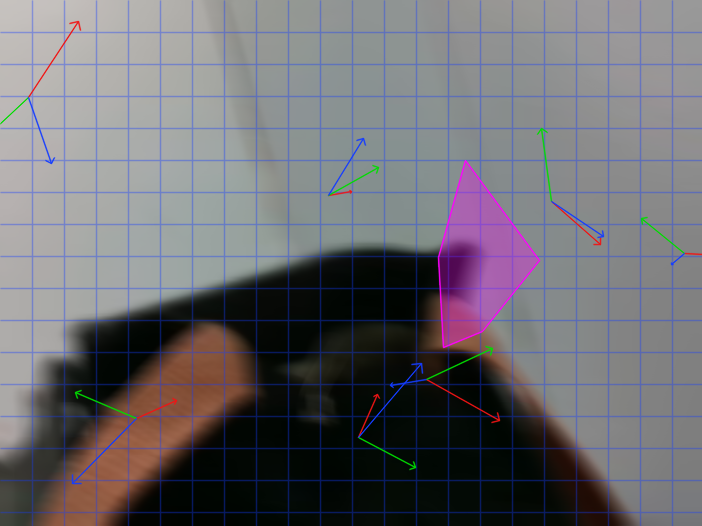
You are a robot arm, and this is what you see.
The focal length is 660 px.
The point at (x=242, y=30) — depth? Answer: About 912 millimetres
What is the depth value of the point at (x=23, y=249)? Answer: About 784 millimetres
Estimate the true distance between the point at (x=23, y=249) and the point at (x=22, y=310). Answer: About 72 millimetres
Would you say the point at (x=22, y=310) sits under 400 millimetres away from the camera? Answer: No
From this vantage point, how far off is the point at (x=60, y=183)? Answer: About 815 millimetres
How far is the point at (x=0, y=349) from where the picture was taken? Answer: About 758 millimetres
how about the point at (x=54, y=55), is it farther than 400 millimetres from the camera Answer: Yes
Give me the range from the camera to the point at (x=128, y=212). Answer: About 852 millimetres
